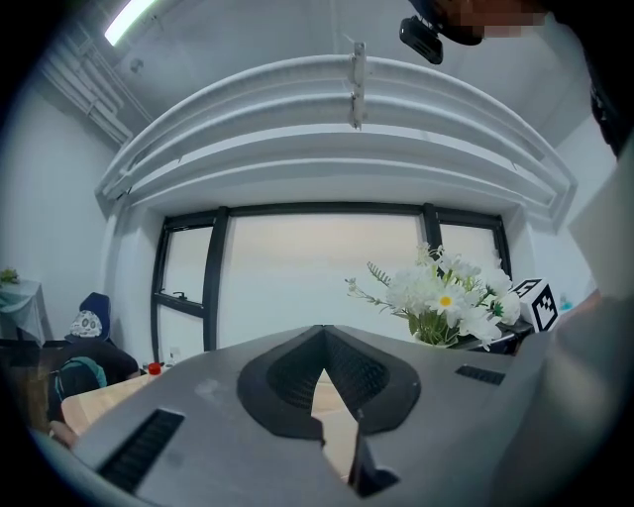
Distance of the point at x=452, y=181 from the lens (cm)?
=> The camera sees the point at x=452, y=181 at a depth of 70.3 cm.
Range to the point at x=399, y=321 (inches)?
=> Along the camera's viewing axis, the point at x=399, y=321 is 34.8 in out.
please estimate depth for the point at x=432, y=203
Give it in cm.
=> Relative to the camera, the point at x=432, y=203 sits at a depth of 93.4 cm.
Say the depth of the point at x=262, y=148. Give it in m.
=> The point at x=262, y=148 appears at a camera distance of 0.803 m.
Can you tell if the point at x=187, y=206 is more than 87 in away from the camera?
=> no
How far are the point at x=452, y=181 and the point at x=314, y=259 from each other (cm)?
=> The distance separating the point at x=452, y=181 and the point at x=314, y=259 is roughly 105.0 cm.
